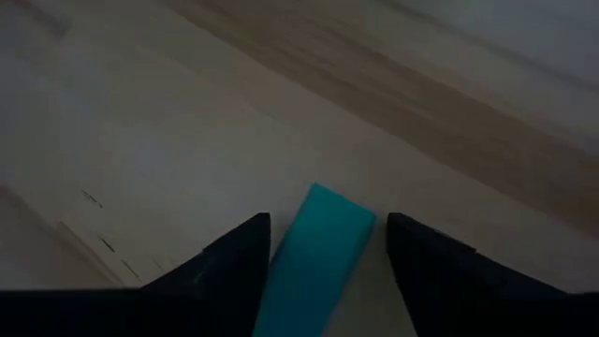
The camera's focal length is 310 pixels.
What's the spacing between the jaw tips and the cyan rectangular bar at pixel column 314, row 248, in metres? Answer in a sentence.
The cyan rectangular bar at pixel column 314, row 248 lies roughly 0.012 m from the fingertips.
